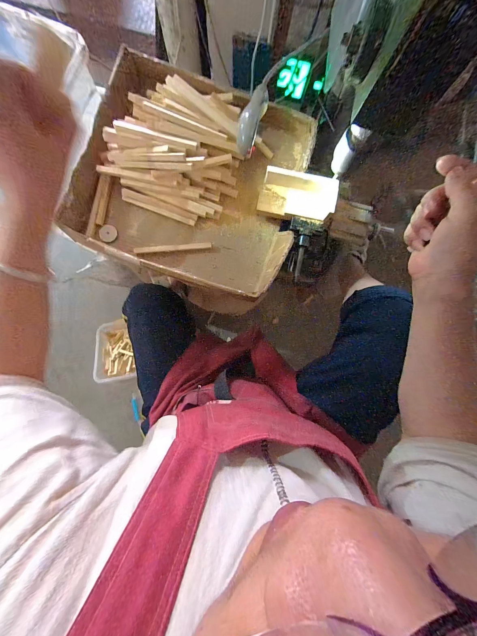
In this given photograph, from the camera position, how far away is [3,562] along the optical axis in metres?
0.134

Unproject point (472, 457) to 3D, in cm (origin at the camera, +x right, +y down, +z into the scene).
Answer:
(27.0, 16.1, 27.4)

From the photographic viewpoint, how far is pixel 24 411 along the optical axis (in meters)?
0.246

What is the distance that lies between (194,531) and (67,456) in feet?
0.420

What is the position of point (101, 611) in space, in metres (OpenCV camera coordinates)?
(-0.074, 0.158, 0.128)

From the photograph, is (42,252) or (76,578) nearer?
(76,578)

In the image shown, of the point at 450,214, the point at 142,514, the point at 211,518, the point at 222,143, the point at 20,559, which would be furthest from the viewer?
the point at 222,143

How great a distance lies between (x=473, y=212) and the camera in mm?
238

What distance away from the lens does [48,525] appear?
0.153 m

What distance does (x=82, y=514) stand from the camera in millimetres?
167

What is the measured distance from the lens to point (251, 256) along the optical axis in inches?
20.54

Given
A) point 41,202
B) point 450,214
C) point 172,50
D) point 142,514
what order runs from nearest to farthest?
point 142,514, point 450,214, point 41,202, point 172,50

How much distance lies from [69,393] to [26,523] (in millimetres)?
1170

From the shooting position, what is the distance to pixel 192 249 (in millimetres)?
507

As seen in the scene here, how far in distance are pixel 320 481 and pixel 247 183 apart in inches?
21.31

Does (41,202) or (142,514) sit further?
(41,202)

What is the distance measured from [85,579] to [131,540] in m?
0.026

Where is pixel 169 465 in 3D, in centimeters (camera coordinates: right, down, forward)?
(-6.1, 13.0, 21.0)

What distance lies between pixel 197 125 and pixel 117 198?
0.221m

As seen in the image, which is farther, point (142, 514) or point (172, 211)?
point (172, 211)

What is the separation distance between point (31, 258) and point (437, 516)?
0.522 metres

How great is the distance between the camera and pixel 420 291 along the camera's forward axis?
291 millimetres

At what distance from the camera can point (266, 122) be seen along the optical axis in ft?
1.697
